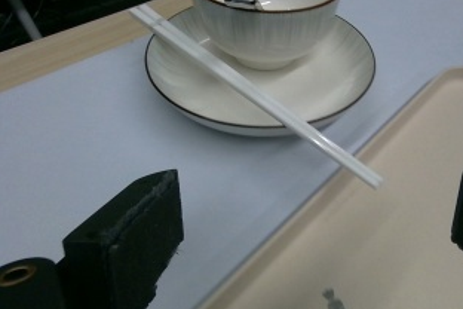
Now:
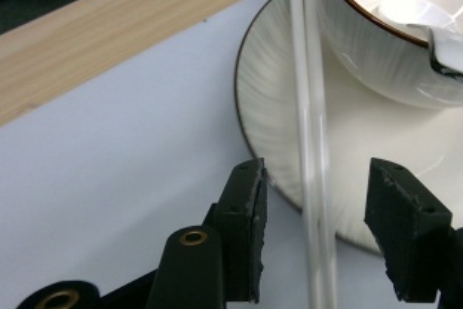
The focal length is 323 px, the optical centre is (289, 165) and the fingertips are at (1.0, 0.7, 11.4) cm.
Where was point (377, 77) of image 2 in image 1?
[229, 42]
